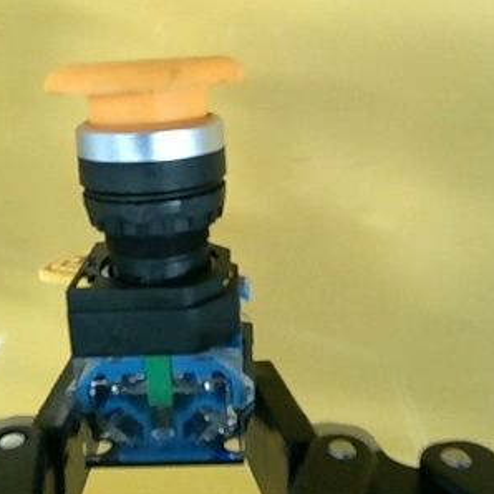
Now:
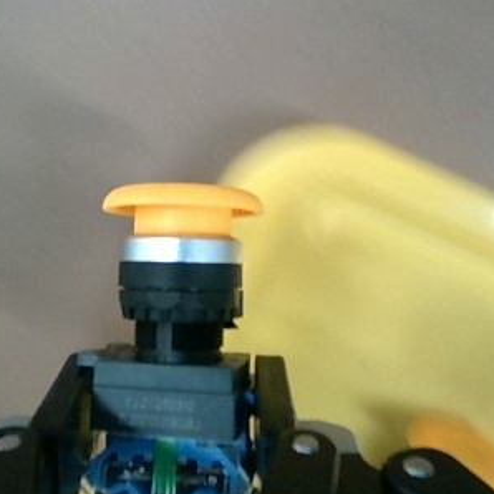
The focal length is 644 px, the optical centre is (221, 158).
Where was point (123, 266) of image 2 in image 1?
moved
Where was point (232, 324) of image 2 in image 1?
moved
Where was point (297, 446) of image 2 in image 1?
on the gripper
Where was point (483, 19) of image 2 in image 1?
out of view
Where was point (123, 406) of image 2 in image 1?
moved
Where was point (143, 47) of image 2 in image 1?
out of view
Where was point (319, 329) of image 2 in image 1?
out of view
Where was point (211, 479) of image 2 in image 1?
moved
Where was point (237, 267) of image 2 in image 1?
moved
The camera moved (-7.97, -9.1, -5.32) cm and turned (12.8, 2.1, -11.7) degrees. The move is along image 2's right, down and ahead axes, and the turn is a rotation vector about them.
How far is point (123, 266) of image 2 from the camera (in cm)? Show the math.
In image 1: it moved, so can't triangulate
Depth: about 14.8 cm
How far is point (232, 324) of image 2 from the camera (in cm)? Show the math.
In image 1: it moved, so can't triangulate
Depth: about 15.2 cm
